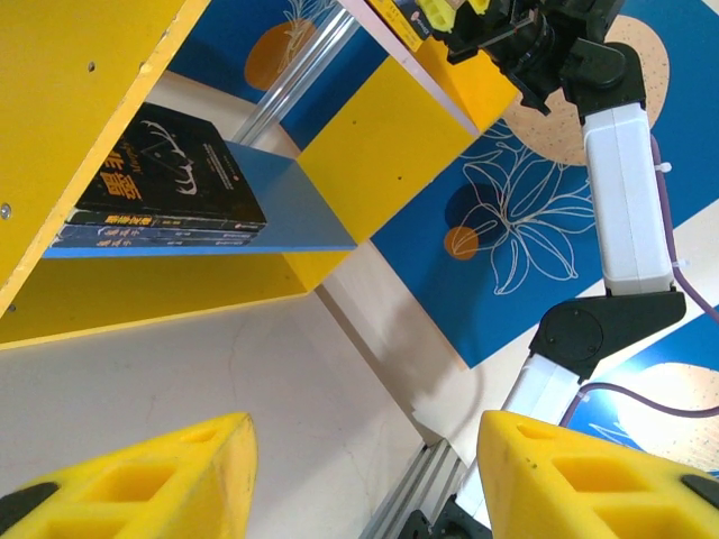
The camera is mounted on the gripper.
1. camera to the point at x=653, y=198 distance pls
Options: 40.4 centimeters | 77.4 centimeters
40.4 centimeters
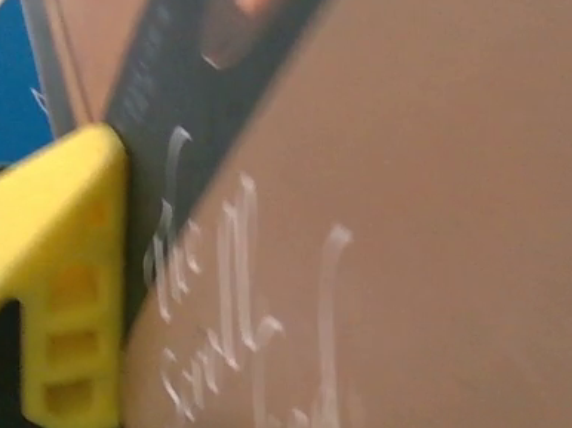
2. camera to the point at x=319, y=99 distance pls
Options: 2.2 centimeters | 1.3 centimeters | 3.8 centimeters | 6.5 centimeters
6.5 centimeters
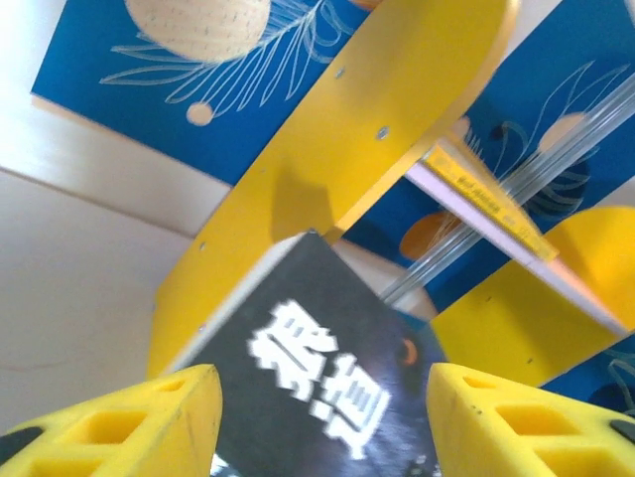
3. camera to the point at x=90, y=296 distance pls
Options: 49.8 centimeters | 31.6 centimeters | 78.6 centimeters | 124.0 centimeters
49.8 centimeters
